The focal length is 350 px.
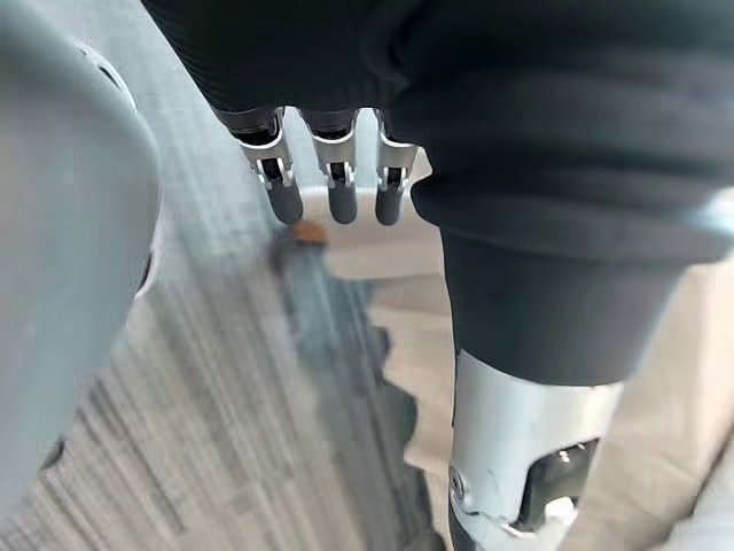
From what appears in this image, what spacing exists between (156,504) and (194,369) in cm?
22.8

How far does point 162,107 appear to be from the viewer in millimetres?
484

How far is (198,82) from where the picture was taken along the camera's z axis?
8.7cm

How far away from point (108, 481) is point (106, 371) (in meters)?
0.174

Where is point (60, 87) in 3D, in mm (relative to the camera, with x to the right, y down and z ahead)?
(-141, -88, 153)

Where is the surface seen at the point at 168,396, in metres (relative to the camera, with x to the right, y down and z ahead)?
(-0.327, 0.173, 0.545)

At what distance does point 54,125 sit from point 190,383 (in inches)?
19.53

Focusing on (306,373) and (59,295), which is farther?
(306,373)

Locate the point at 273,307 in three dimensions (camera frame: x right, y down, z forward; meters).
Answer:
(-0.183, 0.038, 0.616)

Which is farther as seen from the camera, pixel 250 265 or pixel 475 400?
pixel 250 265

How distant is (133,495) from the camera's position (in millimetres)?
541

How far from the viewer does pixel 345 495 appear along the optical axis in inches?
30.10

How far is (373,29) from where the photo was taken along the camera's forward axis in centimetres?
6.0

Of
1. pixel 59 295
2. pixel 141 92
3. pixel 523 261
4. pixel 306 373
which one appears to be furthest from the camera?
pixel 306 373

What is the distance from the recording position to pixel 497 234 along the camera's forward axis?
0.060 metres

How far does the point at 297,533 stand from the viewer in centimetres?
71.2

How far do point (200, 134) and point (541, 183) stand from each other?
58.1cm

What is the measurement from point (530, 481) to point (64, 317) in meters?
0.229

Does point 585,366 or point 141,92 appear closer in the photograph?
point 585,366

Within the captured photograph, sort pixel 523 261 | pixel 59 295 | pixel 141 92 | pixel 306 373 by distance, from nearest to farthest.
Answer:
pixel 523 261, pixel 59 295, pixel 141 92, pixel 306 373

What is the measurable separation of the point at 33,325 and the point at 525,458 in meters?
0.218

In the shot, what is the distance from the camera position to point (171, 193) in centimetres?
50.8

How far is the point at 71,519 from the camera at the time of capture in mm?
502
